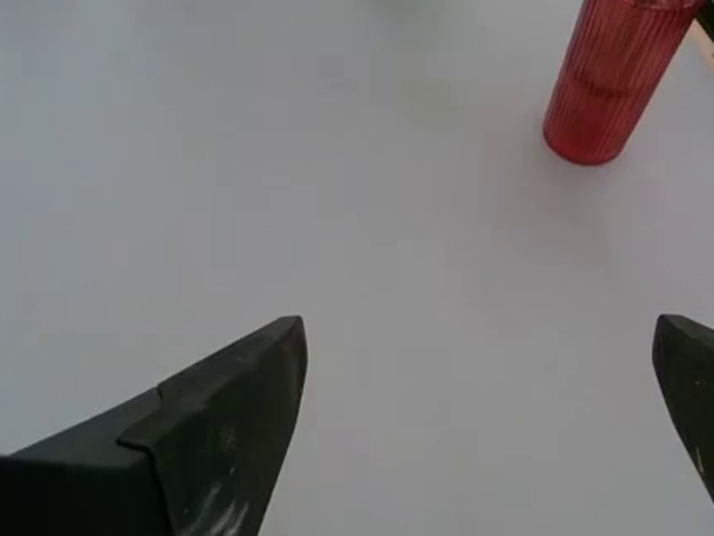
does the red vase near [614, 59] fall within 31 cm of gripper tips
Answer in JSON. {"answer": true}
